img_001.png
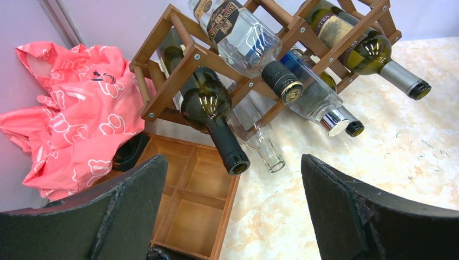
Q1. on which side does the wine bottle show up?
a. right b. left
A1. a

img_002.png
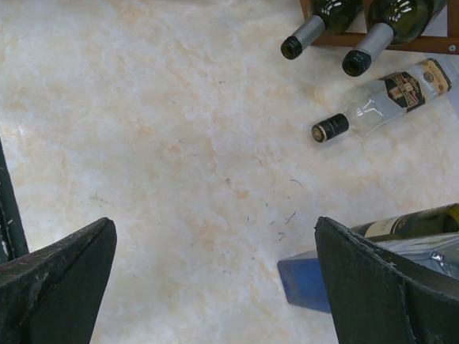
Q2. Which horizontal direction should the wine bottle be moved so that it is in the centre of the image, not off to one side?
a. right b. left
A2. b

